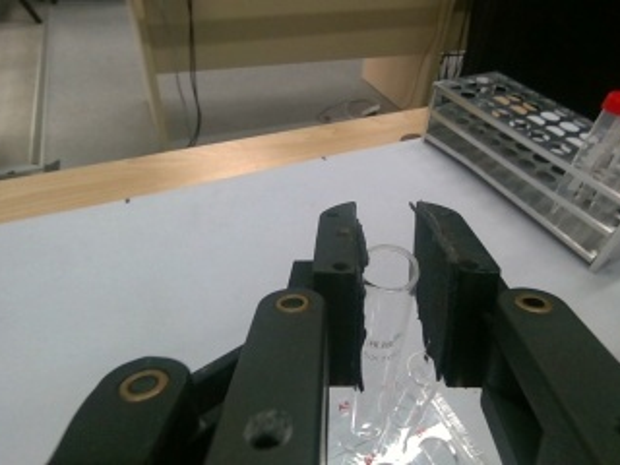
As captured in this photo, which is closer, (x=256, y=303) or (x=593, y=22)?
(x=256, y=303)

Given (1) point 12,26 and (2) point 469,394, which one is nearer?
(2) point 469,394

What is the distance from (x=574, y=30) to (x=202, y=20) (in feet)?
3.686

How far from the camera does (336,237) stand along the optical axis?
92 millimetres

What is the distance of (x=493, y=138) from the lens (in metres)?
0.423

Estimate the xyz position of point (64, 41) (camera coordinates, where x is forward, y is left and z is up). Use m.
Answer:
(2.596, 1.447, 1.132)

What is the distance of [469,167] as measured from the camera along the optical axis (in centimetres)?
44.1

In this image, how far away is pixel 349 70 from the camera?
2.492 meters

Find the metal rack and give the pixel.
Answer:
(553, 165)

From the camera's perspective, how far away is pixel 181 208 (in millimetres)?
388

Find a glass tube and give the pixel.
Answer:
(390,301)

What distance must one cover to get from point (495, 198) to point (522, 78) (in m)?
1.127

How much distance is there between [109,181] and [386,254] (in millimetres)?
409

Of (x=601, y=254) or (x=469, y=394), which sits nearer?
(x=469, y=394)

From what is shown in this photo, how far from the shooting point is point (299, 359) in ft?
0.197

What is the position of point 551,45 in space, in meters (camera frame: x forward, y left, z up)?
(1.189, -0.716, 0.556)

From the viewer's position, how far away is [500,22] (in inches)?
51.84

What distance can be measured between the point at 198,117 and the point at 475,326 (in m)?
1.654

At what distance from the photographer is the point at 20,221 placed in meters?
0.365
